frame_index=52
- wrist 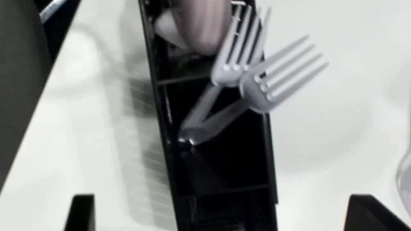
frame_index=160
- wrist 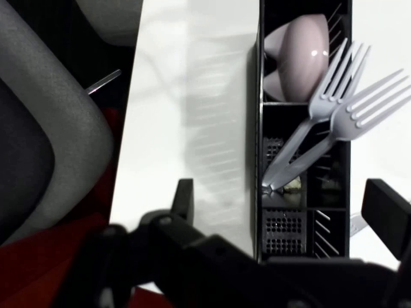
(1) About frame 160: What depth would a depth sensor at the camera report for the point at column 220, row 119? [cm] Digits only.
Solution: 32.7
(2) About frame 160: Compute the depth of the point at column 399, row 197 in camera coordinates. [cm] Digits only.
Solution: 13.0
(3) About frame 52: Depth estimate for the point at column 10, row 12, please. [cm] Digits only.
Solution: 60.8
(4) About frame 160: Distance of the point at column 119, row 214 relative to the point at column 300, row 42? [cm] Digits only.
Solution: 24.1
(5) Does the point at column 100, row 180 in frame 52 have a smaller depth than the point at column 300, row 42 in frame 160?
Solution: no
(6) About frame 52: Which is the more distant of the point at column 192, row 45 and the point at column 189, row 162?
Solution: point at column 189, row 162
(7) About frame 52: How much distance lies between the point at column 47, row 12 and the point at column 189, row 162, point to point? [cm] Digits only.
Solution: 82.2
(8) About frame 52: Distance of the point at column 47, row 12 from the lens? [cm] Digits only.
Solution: 105.7
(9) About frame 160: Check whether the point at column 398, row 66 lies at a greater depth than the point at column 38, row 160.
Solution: no
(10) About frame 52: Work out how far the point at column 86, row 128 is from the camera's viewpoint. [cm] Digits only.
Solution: 41.0
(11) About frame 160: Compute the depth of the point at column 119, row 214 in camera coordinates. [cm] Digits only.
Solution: 33.4
